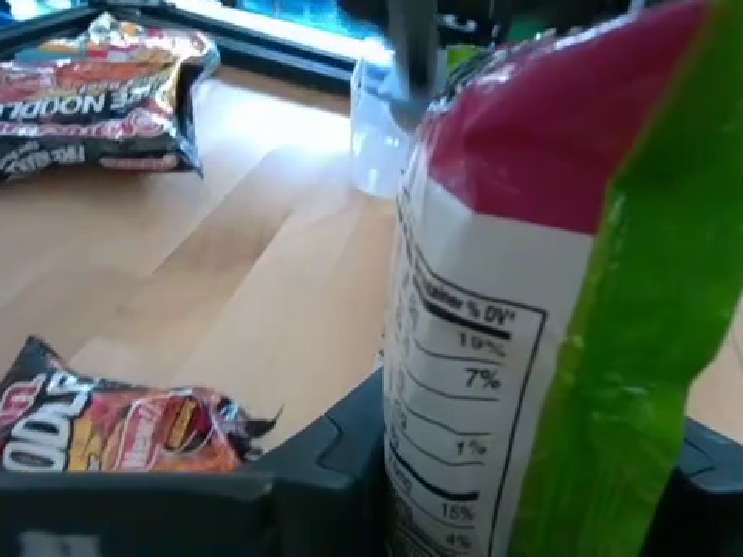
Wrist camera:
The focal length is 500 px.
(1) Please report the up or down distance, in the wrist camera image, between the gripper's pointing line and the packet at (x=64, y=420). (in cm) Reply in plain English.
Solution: According to the wrist camera, the packet at (x=64, y=420) sits relative to the claw's center line at 4.7 cm down.
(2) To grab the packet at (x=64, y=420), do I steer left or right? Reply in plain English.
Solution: Aligning the TCP with the packet at (x=64, y=420) requires a shift to the left.
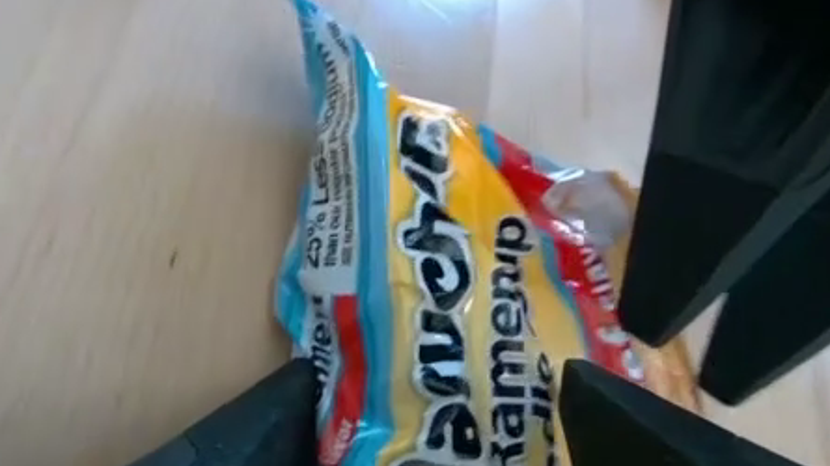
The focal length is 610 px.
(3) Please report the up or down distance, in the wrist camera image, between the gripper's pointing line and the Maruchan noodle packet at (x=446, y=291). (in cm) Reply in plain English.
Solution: According to the wrist camera, the Maruchan noodle packet at (x=446, y=291) sits relative to the claw's center line at 1.7 cm up.
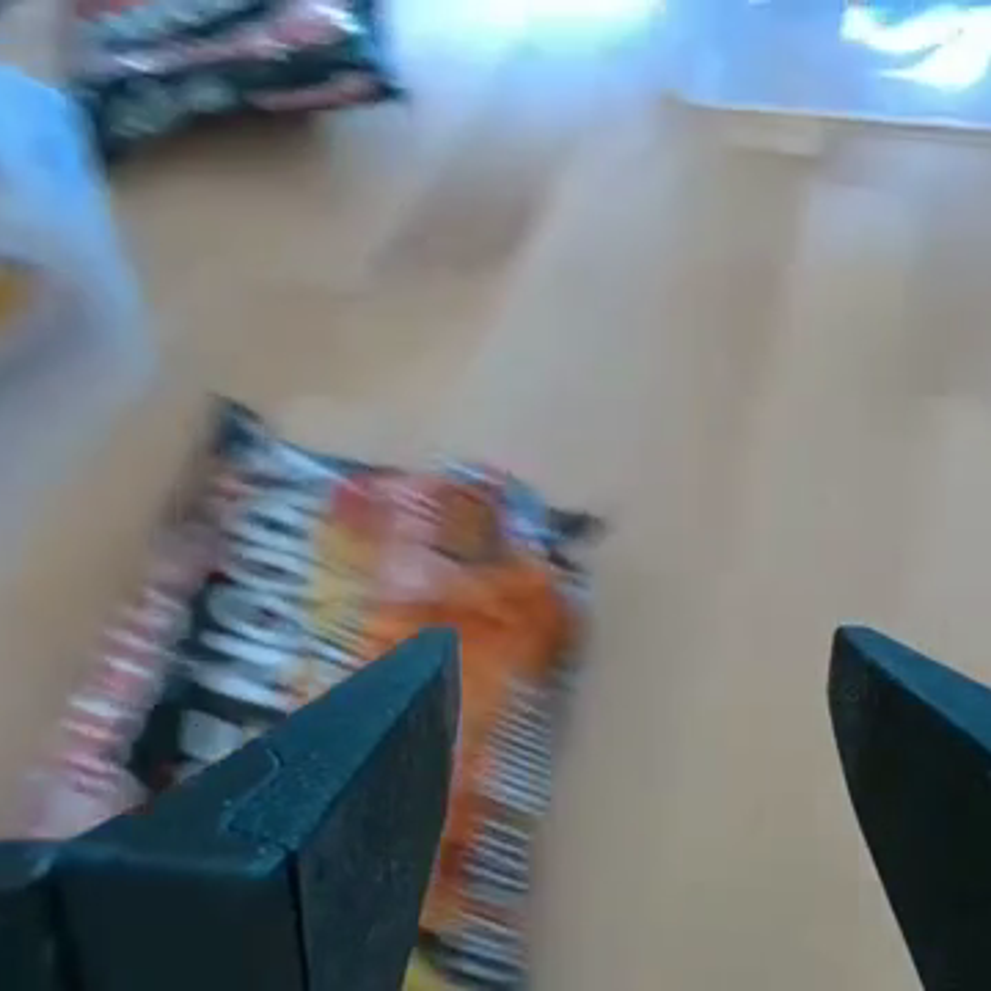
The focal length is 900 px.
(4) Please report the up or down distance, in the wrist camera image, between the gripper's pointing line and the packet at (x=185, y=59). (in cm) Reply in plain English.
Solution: According to the wrist camera, the packet at (x=185, y=59) sits relative to the claw's center line at 9.9 cm up.
